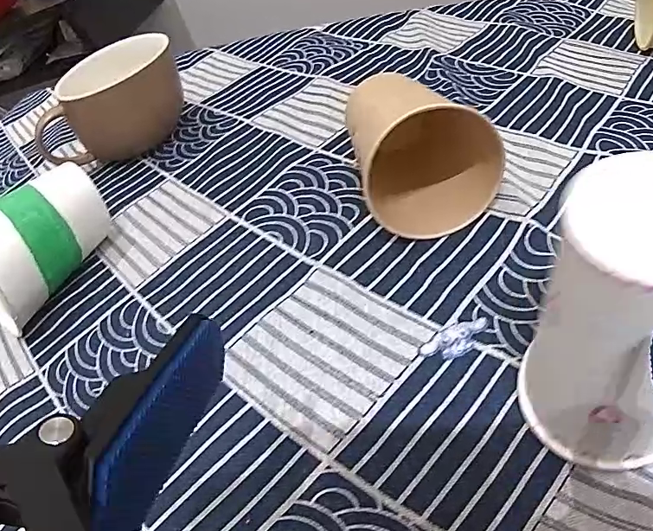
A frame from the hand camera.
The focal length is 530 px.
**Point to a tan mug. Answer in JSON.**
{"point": [120, 96]}

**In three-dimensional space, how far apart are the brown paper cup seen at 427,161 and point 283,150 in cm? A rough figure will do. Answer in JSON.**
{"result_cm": 10}

